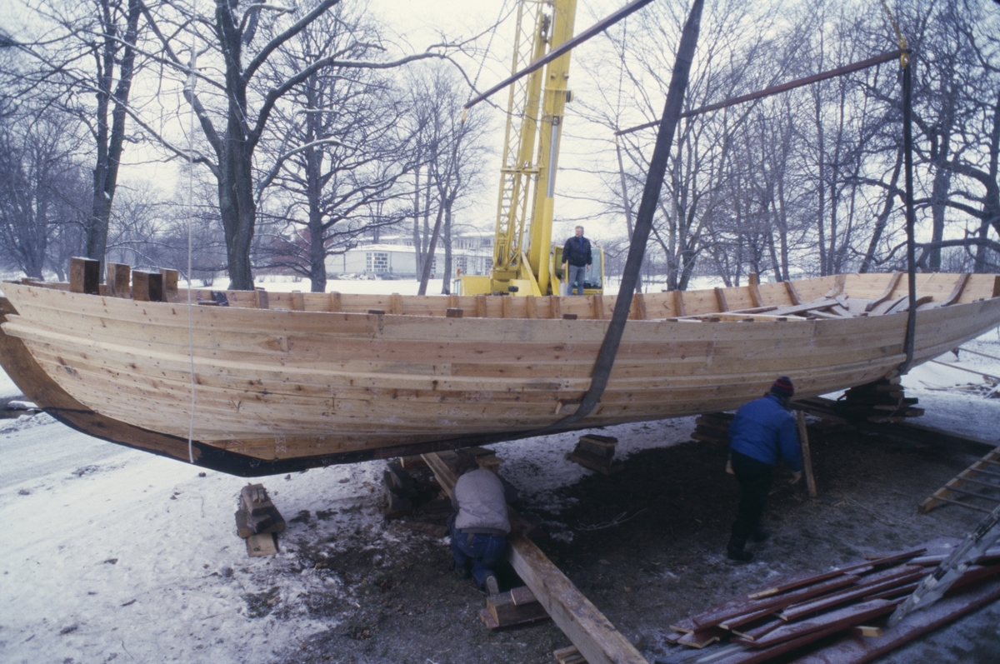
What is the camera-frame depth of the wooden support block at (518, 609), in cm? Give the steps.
Edges: (480, 618), (540, 602)
Real span across the view: about 36.5 cm
Span in pixels = sqrt((540 - 480)^2 + (618 - 602)^2) = 62 px
Focal length: about 500 px
Distance from the camera = focal length * real span / span in pixels = 500 * 36.5 / 62 = 294.4 cm
